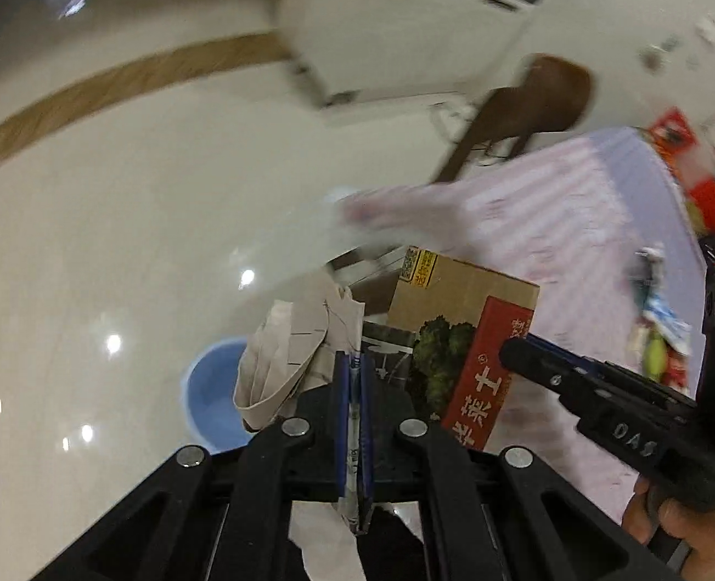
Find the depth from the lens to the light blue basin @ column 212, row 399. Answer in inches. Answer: It's about 27.8 in away.
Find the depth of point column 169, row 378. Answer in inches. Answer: It's about 29.8 in away.
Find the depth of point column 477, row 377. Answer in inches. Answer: It's about 7.1 in away.
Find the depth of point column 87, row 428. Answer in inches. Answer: It's about 24.5 in away.
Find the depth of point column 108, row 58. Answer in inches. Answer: It's about 34.9 in away.
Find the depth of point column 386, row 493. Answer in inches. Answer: It's about 2.7 in away.
